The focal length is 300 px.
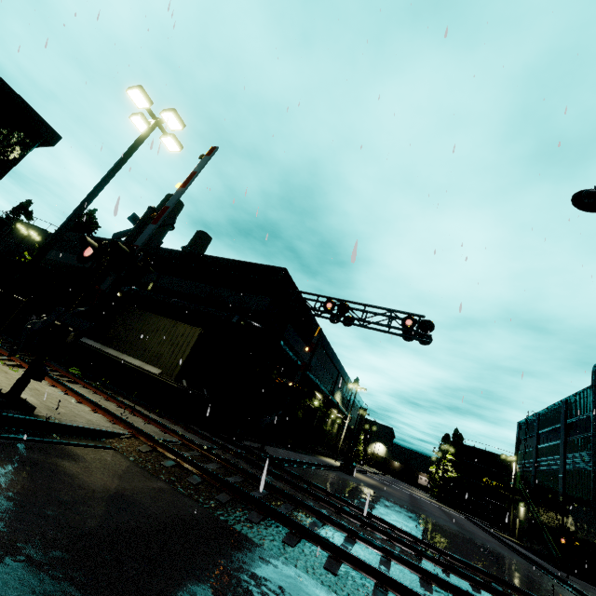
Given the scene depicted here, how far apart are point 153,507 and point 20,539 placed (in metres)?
2.17

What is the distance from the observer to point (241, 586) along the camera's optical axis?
3.77 metres

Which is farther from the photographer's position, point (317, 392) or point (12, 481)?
point (317, 392)

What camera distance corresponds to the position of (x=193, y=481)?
6.33 meters

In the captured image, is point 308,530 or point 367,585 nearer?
point 367,585

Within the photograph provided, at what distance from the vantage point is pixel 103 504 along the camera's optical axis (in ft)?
14.1

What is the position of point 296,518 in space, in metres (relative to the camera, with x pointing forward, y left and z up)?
(7.01, 0.03, -5.18)

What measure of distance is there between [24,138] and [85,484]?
1900 centimetres

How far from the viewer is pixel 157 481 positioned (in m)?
6.05

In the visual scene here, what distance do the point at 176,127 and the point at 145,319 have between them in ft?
31.4

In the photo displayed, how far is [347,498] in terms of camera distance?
1452 cm

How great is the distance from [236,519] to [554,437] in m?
41.8

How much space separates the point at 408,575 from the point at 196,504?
15.8ft

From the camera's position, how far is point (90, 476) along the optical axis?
16.4ft

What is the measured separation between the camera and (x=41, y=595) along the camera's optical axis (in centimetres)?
246

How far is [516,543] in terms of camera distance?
31.4m

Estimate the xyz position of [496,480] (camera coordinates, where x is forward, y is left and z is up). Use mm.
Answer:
(56344, -37592, -34599)

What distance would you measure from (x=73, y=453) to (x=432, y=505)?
4894 centimetres

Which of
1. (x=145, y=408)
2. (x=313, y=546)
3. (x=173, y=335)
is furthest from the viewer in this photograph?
(x=173, y=335)

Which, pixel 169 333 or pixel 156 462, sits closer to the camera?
pixel 156 462

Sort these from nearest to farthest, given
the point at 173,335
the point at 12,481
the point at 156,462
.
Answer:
the point at 12,481 < the point at 156,462 < the point at 173,335

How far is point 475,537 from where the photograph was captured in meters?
22.1

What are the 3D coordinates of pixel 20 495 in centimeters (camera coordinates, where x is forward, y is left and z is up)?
(366, 341, -243)
